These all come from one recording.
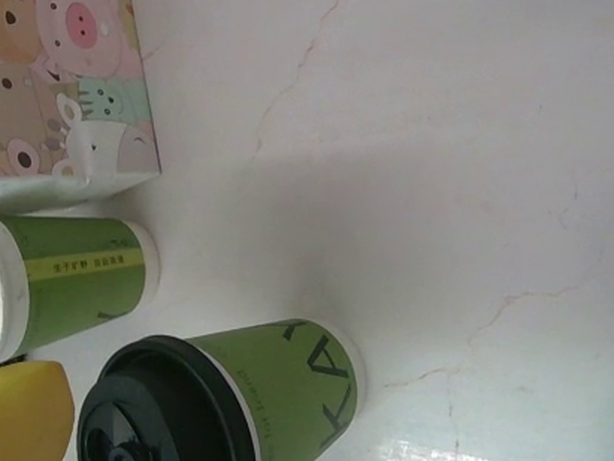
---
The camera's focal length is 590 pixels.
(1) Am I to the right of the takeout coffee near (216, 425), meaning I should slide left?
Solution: Yes.
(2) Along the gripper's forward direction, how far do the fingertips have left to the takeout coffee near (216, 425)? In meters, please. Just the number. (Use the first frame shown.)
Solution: 0.079
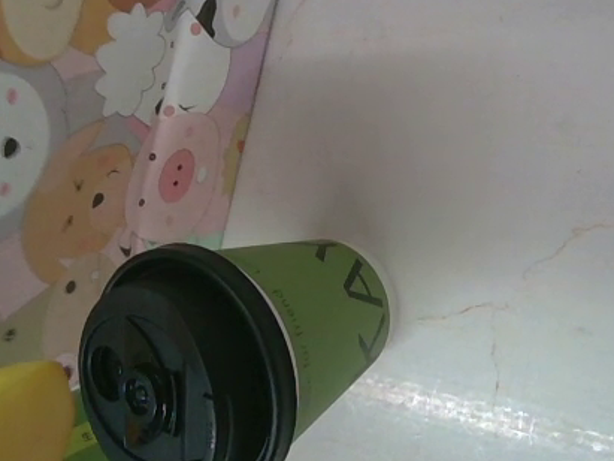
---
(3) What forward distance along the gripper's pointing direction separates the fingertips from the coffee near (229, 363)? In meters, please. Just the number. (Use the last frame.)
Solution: 0.061
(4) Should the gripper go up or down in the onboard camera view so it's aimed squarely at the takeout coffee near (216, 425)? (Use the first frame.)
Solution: down
